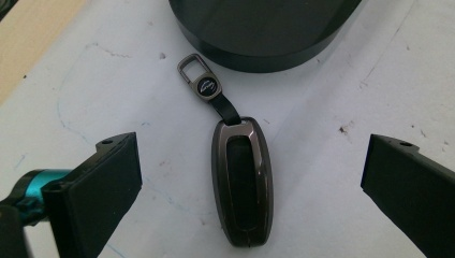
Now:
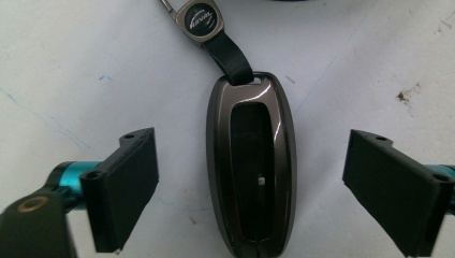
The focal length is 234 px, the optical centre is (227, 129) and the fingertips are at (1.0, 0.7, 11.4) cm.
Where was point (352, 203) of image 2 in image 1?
[317, 206]
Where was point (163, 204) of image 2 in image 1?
[181, 210]
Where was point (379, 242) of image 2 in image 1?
[339, 236]
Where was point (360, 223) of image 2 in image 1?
[324, 221]
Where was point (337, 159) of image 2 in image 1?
[303, 174]
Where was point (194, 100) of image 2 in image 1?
[203, 137]
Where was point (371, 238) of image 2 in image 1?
[334, 233]
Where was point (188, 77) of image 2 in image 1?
[199, 122]
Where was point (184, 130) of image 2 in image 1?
[196, 157]
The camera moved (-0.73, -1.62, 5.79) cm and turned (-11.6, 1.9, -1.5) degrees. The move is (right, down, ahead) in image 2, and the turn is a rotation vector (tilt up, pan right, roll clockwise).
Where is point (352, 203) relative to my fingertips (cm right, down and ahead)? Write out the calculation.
In image 1: (317, 206)
Lens distortion: small
Corrected for the turn = (317, 206) rotated by (11.6, -1.9, 1.5) degrees = (303, 158)
Parallax in x = 303 − 352 = -49 px
Pixels from centre = 303 − 227 = 76 px
Depth = (focal length × move right − pixels from centre × move ahead) / parallax = (234 × (-0.73) − 76 × 5.79) / (-49) = (-170.82 − 440.04) / (-49) = -610.86 / (-49) = 12.5 cm
Right of the camera = (x − centre x) × depth / focal length = (352 − 227) × 12.5 / 234 = 6.7 cm
Down from the camera = (y − centre y) × depth / focal length = (203 − 129) × 12.5 / 234 = 4.0 cm
Offset = (right, down, depth) − fingertips = (6.7, 4.0, 12.5) − (1.0, 0.7, 11.4) = (5.7, 3.3, 1.1) cm
Between the fingers? no
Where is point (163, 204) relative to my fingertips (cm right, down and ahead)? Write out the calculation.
In image 1: (181, 210)
Lens distortion: small
Corrected for the turn = (181, 210) rotated by (11.6, -1.9, 1.5) degrees = (174, 159)
Parallax in y = 159 − 204 = -45 px
Pixels from centre = 159 − 129 = 30 px
Depth = (focal length × move down − pixels from centre × move ahead) / parallax = (234 × (-1.62) − 30 × 5.79) / (-45) = (-379.08 − 173.7) / (-45) = -552.78 / (-45) = 12.3 cm
Right of the camera = (x − centre x) × depth / focal length = (163 − 227) × 12.3 / 234 = -3.4 cm
Down from the camera = (y − centre y) × depth / focal length = (204 − 129) × 12.3 / 234 = 3.9 cm
Offset = (right, down, depth) − fingertips = (-3.4, 3.9, 12.3) − (1.0, 0.7, 11.4) = (-4.4, 3.2, 0.9) cm
Between the fingers? no
